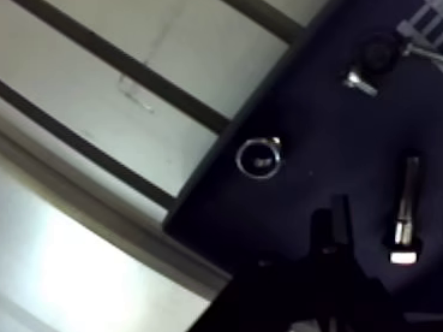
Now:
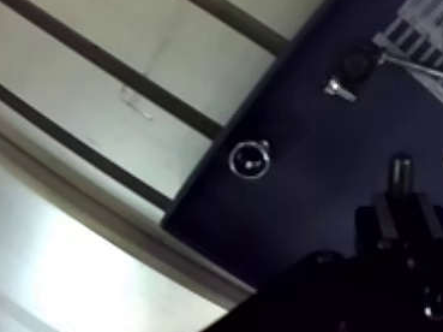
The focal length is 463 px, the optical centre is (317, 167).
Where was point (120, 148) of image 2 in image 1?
[119, 142]
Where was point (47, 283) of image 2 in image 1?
[44, 282]
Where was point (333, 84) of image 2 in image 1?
[352, 76]
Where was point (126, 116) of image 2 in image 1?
[125, 107]
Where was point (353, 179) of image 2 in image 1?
[371, 180]
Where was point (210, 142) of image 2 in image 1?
[216, 136]
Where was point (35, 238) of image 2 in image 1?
[30, 236]
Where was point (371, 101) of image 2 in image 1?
[394, 96]
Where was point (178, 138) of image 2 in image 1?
[181, 132]
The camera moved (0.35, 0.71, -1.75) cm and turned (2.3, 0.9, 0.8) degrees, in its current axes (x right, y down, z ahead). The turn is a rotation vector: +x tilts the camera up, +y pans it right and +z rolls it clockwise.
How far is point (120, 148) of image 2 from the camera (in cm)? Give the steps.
In image 1: (119, 142)
Lens distortion: too large to triangulate
Depth by eye ≈ 21.3 cm
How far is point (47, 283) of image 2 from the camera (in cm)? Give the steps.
In image 1: (44, 282)
Lens distortion: too large to triangulate
Depth by eye ≈ 24.0 cm
